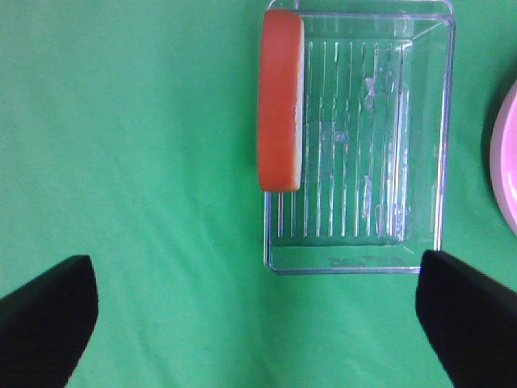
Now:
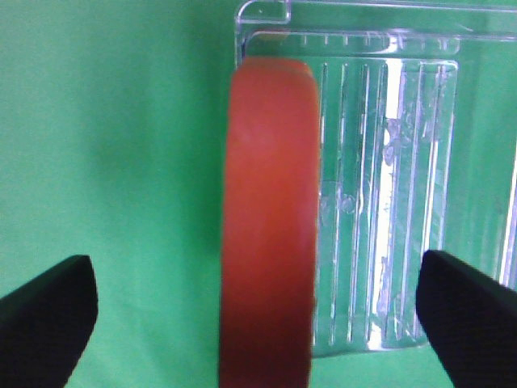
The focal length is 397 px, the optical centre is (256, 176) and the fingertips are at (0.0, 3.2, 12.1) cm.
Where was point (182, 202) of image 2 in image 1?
[232, 132]
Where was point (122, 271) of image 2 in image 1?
[193, 176]
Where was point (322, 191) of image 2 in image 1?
[322, 128]
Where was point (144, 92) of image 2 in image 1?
[210, 57]
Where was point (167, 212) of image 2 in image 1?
[222, 137]
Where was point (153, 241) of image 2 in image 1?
[213, 156]
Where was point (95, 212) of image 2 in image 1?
[178, 135]
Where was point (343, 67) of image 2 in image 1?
[336, 44]
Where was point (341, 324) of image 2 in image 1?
[337, 223]
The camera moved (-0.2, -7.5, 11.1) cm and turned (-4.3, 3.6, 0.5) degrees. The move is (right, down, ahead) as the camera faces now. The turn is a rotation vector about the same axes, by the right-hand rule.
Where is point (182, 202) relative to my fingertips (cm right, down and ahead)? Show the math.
In image 1: (232, 132)
Lens distortion: small
Corrected for the turn = (232, 132) rotated by (4.3, -3.6, -0.5) degrees = (206, 101)
Disparity in y = 101 - 202 = -101 px
Pixels from centre = 101 - 176 = -75 px
Depth = (focal length * move down - pixels from centre * move ahead) / disparity = (397 * (-7.5) - (-75) * 11.1) / (-101) = (-2977.5 - (-832.5)) / (-101) = -2145 / (-101) = 21.2 cm
Right of the camera = (x - centre x) * depth / focal length = (182 - 256) * 21.2 / 397 = -4.0 cm
Down from the camera = (y - centre y) * depth / focal length = (202 - 176) * 21.2 / 397 = 1.4 cm
Offset = (right, down, depth) - fingertips = (-4.0, 1.4, 21.2) - (0.0, 3.2, 12.1) = (-4.0, -1.8, 9.1) cm
Between the fingers? no
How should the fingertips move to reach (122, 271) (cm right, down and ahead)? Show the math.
In image 1: (193, 176)
Lens distortion: small
Corrected for the turn = (193, 176) rotated by (4.3, -3.6, -0.5) degrees = (167, 147)
Disparity in y = 147 - 271 = -124 px
Pixels from centre = 147 - 176 = -29 px
Depth = (focal length * move down - pixels from centre * move ahead) / disparity = (397 * (-7.5) - (-29) * 11.1) / (-124) = (-2977.5 - (-321.9)) / (-124) = -2655.6 / (-124) = 21.4 cm
Right of the camera = (x - centre x) * depth / focal length = (122 - 256) * 21.4 / 397 = -7.2 cm
Down from the camera = (y - centre y) * depth / focal length = (271 - 176) * 21.4 / 397 = 5.1 cm
Offset = (right, down, depth) - fingertips = (-7.2, 5.1, 21.4) - (0.0, 3.2, 12.1) = (-7.2, 1.9, 9.3) cm
Between the fingers? no
